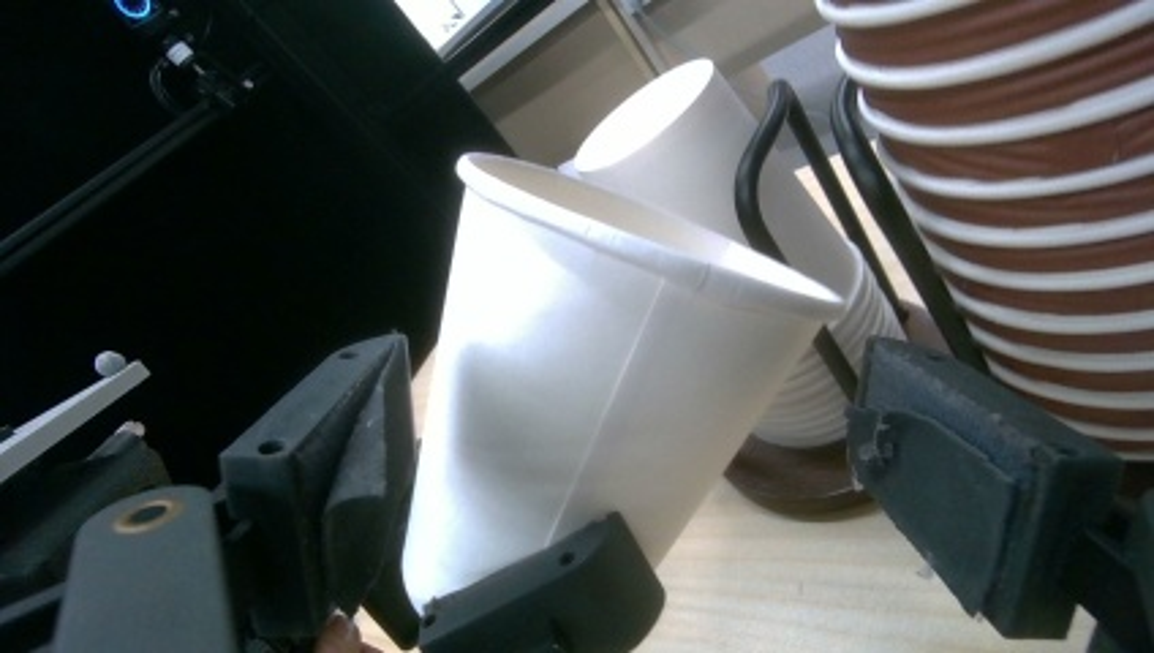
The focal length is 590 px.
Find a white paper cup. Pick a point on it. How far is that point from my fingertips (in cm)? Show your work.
Where the fingertips would meet: at (623, 361), depth ≈ 11.2 cm
White paper cup: at (627, 330), depth ≈ 8.6 cm
Forward = object depth - fingertip depth = 8.6 - 11.2 = -2.6 cm
Right of the fingertips ≈ -0.1 cm
Down from the fingertips ≈ -0.6 cm
Distance = √(forward² + right² + down²) = √((-2.6)² + (-0.1)² + (-0.6)²) = 2.7 cm
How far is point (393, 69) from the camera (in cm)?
123.9
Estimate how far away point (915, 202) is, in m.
0.149
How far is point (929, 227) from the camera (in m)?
0.146
